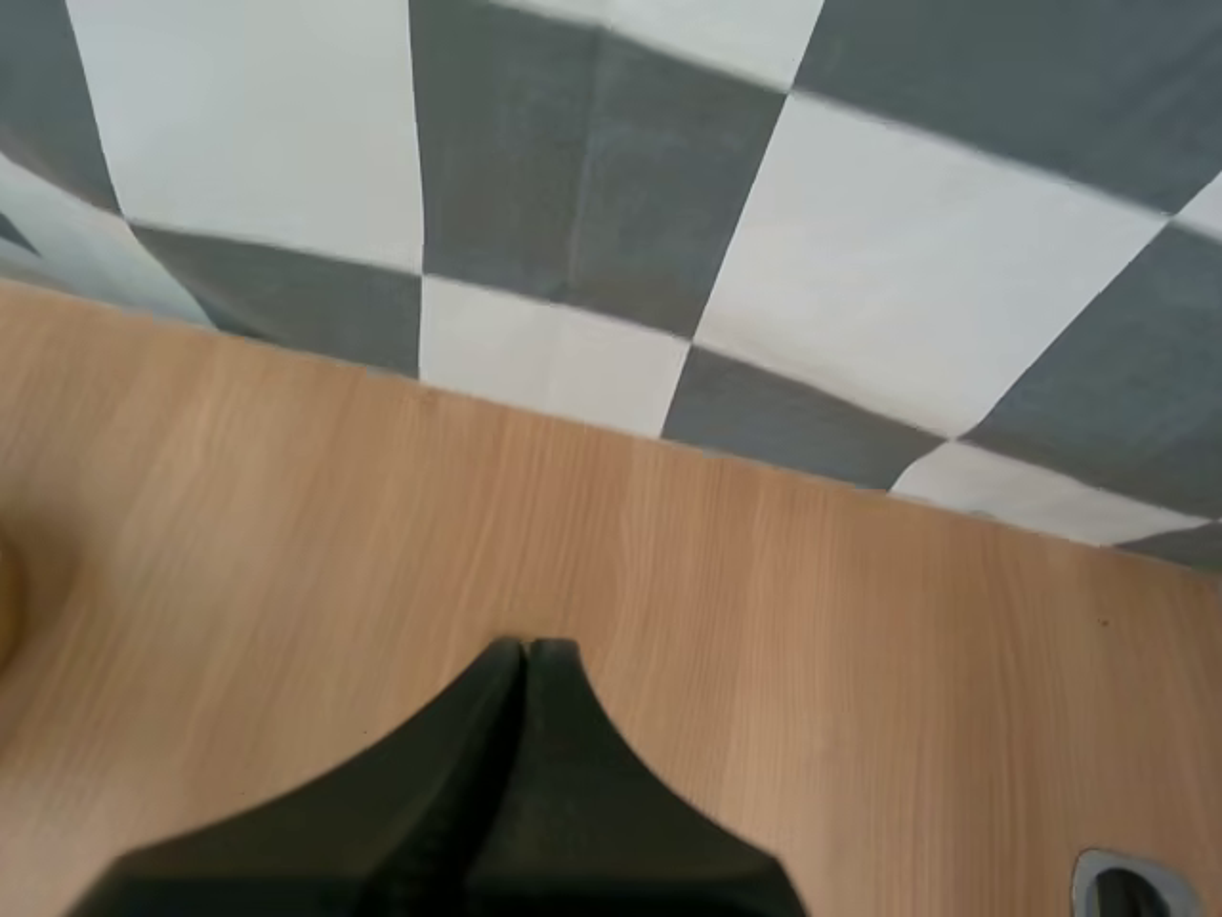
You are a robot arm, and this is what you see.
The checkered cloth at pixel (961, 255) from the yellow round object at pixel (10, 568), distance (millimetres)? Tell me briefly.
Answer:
About 474 millimeters.
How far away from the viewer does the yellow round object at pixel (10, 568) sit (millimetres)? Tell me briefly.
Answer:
Close to 361 millimeters.
